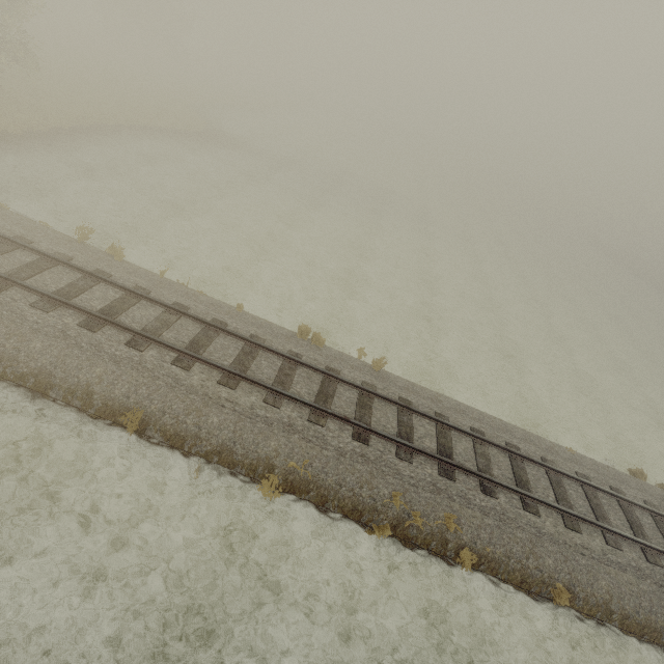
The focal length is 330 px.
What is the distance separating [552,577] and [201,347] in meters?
11.9

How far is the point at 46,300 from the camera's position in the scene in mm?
9570

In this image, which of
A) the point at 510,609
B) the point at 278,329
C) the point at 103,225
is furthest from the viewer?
the point at 103,225

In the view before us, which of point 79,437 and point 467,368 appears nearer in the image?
point 79,437

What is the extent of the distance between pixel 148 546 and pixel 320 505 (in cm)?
397

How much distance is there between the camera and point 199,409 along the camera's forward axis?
8.94 metres

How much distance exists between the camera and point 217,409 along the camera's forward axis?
912 cm

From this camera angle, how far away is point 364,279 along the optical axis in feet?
68.0

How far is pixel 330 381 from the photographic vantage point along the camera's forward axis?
11.1m

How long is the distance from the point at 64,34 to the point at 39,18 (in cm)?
518

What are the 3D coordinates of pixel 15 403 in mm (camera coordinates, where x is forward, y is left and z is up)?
(8266, 7891, -1769)

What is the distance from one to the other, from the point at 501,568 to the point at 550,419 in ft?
32.7

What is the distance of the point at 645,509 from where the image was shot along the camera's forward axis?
38.7 ft

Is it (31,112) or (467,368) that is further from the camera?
(31,112)

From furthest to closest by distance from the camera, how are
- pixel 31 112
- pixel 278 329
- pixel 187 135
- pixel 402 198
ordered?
pixel 402 198 > pixel 187 135 > pixel 31 112 > pixel 278 329

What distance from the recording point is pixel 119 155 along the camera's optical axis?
816 inches

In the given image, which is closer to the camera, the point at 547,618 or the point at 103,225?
the point at 547,618

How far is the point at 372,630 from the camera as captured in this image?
24.9ft

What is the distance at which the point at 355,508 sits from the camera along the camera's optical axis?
8703mm

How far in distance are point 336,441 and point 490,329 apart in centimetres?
1621
